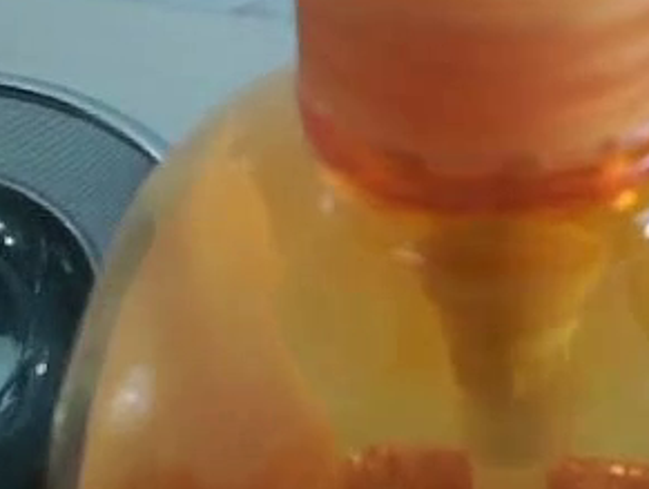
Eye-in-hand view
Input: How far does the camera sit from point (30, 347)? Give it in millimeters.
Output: 320 millimeters
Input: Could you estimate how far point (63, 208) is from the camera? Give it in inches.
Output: 12.9 inches
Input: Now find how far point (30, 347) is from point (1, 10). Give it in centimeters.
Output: 25.7 centimeters
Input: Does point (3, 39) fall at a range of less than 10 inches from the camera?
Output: No
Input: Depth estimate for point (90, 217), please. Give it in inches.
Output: 12.8 inches
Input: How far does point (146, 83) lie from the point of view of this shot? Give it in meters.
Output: 0.480 meters
